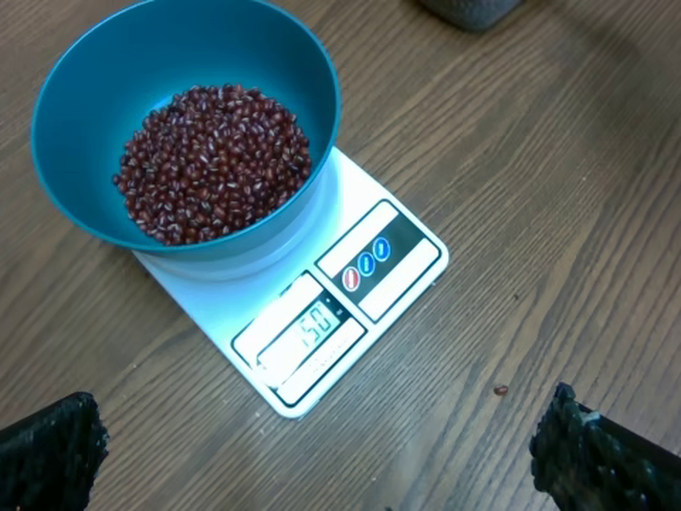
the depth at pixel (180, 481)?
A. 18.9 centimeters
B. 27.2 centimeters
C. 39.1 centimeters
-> B
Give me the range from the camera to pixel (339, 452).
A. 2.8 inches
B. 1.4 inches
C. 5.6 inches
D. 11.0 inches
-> D
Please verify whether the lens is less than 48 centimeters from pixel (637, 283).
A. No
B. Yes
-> B
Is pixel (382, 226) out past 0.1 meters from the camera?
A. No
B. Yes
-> B
